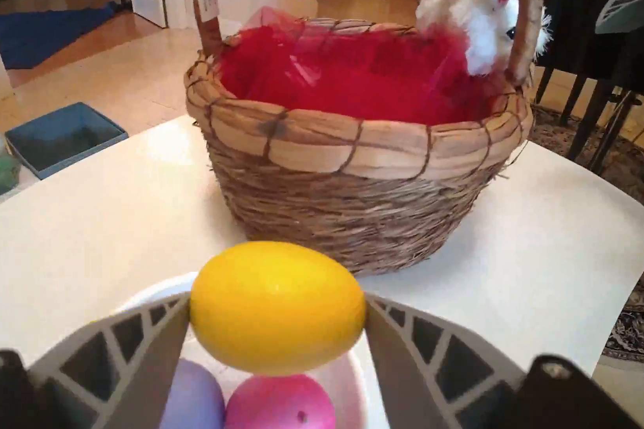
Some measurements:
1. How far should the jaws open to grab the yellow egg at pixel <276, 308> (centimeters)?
5.1 cm.
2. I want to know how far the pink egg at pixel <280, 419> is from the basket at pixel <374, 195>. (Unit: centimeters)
12.0 cm.
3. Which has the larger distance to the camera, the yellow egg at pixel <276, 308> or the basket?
The basket.
